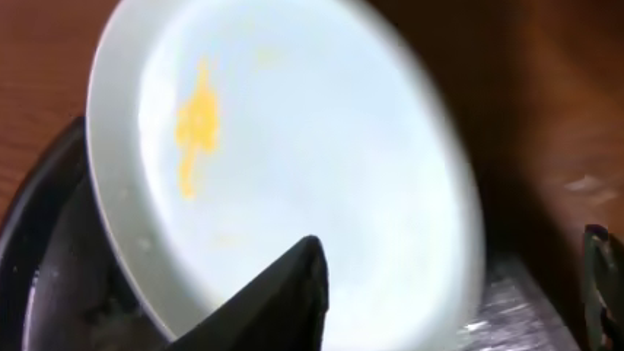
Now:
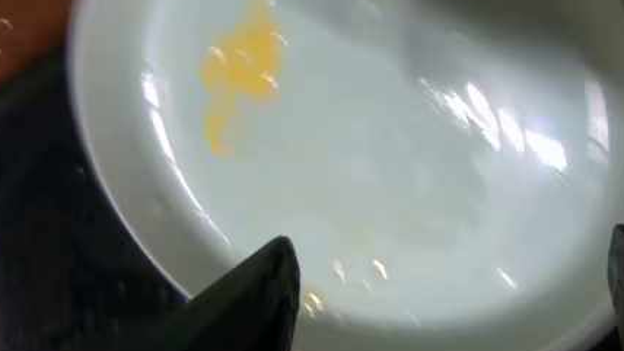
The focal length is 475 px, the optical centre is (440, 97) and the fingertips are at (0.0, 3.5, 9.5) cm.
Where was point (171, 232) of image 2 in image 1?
[157, 268]
